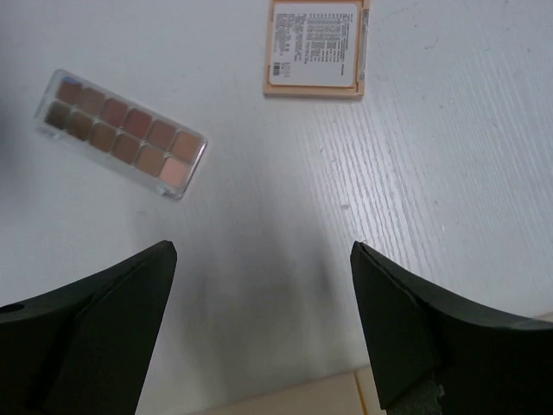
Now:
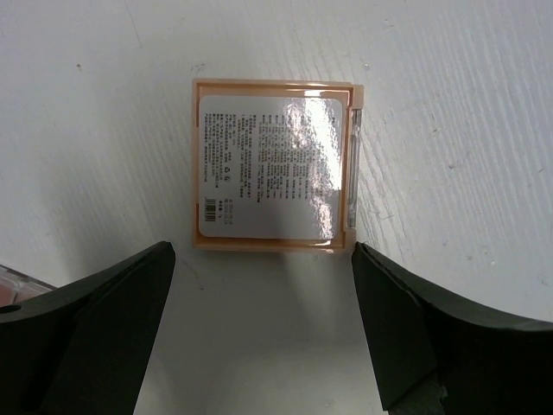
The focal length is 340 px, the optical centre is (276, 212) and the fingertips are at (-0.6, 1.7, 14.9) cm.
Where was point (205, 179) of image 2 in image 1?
[274, 50]
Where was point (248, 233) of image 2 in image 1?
[298, 82]
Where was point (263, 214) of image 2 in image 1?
[307, 71]
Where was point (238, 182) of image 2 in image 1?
[294, 52]
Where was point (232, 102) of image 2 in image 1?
[292, 6]
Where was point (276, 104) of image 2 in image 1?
[318, 7]
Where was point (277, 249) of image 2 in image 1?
[315, 92]
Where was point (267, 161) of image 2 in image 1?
[311, 39]
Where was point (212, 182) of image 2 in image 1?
[279, 52]
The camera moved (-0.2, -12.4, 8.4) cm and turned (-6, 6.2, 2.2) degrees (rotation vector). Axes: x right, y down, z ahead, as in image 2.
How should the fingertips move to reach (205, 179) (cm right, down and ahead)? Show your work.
Match in image 1: (274, 50)
Lens distortion: small
Corrected for the turn = (274, 50) rotated by (6, -6.2, -2.2) degrees = (228, 3)
Disparity in y = 3 − 179 = -176 px
Pixels from centre = 3 − 212 = -209 px
Depth = (focal length × move down − pixels from centre × move ahead) ÷ disparity = (340 × (-12.4) − (-209) × 8.4) ÷ (-176) = (-4216 − (-1755.6)) ÷ (-176) = -2460.4 ÷ (-176) = 14.0 cm
Right of the camera = (x − centre x) × depth ÷ focal length = (205 − 276) × 14.0 ÷ 340 = -2.9 cm
Down from the camera = (y − centre y) × depth ÷ focal length = (179 − 212) × 14.0 ÷ 340 = -1.4 cm
From the fingertips = (right, down, depth) − fingertips = (-2.9, -1.4, 14.0) − (-0.6, 1.7, 14.9) = (-2.3, -3.1, -0.9) cm
Between the fingers? no
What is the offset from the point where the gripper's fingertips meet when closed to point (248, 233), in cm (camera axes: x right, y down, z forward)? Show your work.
Match in image 1: (298, 82)
Lens distortion: small
Corrected for the turn = (298, 82) rotated by (6, -6.2, -2.2) degrees = (255, 39)
Disparity in y = 39 − 233 = -194 px
Pixels from centre = 39 − 212 = -173 px
Depth = (focal length × move down − pixels from centre × move ahead) ÷ disparity = (340 × (-12.4) − (-173) × 8.4) ÷ (-194) = (-4216 − (-1453.2)) ÷ (-194) = -2762.8 ÷ (-194) = 14.2 cm
Right of the camera = (x − centre x) × depth ÷ focal length = (248 − 276) × 14.2 ÷ 340 = -1.2 cm
Down from the camera = (y − centre y) × depth ÷ focal length = (233 − 212) × 14.2 ÷ 340 = 0.9 cm
From the fingertips = (right, down, depth) − fingertips = (-1.2, 0.9, 14.2) − (-0.6, 1.7, 14.9) = (-0.6, -0.8, -0.7) cm
Between the fingers? yes
